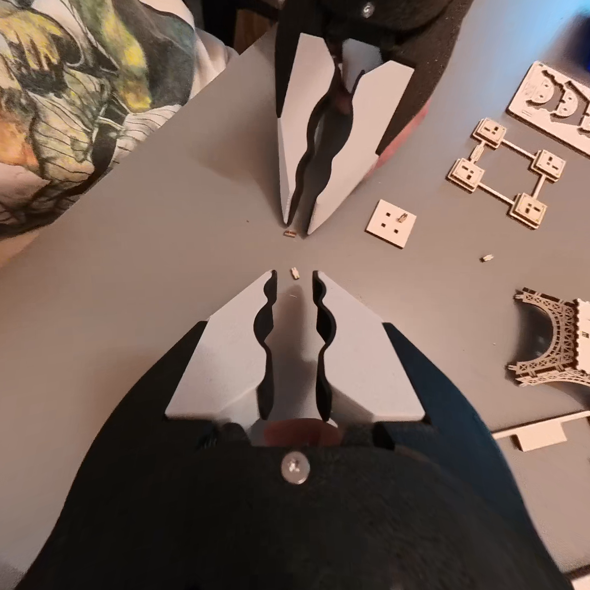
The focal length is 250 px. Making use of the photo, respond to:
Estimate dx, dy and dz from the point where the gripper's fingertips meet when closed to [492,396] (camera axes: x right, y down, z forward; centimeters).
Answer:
(13.3, 8.3, 1.4)

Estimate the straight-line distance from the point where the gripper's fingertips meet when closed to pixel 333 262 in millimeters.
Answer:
43

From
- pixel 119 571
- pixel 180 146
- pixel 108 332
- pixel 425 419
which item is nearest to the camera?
pixel 119 571

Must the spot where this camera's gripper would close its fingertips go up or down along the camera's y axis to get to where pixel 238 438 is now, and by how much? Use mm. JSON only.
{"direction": "down", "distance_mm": 48}

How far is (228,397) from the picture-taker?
0.067m

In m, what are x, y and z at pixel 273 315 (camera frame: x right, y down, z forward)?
(-0.014, 0.014, 0.169)

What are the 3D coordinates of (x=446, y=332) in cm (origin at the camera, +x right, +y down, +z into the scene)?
(10.7, 2.7, 17.6)

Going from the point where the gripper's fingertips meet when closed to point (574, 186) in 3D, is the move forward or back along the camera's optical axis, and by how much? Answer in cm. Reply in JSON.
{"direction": "forward", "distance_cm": 7.1}

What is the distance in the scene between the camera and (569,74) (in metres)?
0.265

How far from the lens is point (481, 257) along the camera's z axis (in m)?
0.195

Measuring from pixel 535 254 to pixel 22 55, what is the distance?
0.381 metres

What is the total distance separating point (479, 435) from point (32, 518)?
0.688ft

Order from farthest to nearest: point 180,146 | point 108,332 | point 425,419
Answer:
point 180,146 > point 108,332 > point 425,419

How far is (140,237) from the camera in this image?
0.176m

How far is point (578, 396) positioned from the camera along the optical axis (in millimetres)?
171

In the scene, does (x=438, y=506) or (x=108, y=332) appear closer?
(x=438, y=506)

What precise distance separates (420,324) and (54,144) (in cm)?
28.4

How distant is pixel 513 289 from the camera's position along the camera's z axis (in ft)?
0.623

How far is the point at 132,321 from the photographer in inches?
6.30

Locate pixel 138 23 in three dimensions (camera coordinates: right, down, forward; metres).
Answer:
(-0.130, -0.225, 0.205)

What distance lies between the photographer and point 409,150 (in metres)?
0.219

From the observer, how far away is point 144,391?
0.068 meters

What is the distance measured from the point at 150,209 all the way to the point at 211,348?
151 mm

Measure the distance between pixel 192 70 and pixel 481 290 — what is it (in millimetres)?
331

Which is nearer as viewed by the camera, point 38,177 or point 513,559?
point 513,559

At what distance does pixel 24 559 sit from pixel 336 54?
0.320 meters

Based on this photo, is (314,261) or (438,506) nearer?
(438,506)
